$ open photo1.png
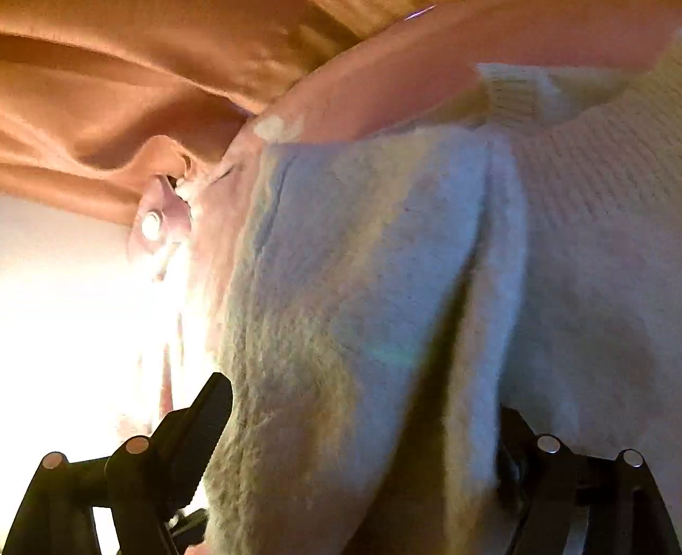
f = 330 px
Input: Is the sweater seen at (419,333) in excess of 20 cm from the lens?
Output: nope
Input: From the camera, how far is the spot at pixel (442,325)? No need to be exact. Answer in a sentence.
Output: The distance between the camera and the spot at pixel (442,325) comes out to 11 cm.
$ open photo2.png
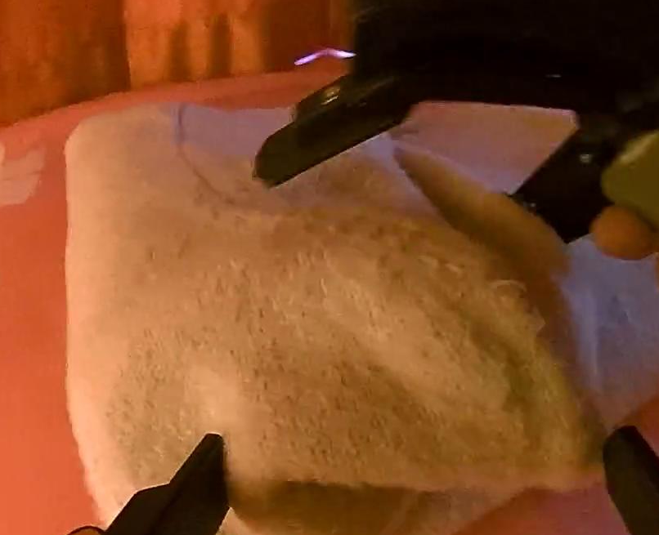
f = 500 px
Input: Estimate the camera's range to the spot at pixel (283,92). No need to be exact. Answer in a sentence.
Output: The spot at pixel (283,92) has a depth from the camera of 43 cm.
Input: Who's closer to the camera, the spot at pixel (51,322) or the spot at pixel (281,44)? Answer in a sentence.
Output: Of the spot at pixel (281,44) and the spot at pixel (51,322), the one nearer the lens is the spot at pixel (51,322).
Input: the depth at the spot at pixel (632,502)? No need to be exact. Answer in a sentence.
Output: The photo places the spot at pixel (632,502) at a depth of 8 cm.
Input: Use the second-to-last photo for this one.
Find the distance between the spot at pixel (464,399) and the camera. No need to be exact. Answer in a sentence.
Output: The estimated depth of the spot at pixel (464,399) from the camera is 9 cm.
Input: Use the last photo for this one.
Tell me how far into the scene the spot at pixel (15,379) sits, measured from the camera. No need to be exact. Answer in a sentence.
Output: From where the picture was taken, the spot at pixel (15,379) is about 22 cm away.
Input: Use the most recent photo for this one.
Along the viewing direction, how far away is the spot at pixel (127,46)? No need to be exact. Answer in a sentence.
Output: The distance between the lens and the spot at pixel (127,46) is 40 cm.
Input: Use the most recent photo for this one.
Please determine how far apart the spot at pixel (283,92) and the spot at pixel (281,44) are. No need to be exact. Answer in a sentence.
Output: The straight-line distance between the spot at pixel (283,92) and the spot at pixel (281,44) is 6 cm.
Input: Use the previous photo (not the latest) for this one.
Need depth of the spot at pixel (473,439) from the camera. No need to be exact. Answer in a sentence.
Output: The camera depth at the spot at pixel (473,439) is 8 cm.
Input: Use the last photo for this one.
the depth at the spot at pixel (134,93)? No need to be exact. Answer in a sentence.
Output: The spot at pixel (134,93) lies at roughly 42 cm from the camera.
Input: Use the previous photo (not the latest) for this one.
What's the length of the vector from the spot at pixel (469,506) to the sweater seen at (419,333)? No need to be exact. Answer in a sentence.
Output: Taking depth into account, the spot at pixel (469,506) and the sweater seen at (419,333) are 6 cm apart.
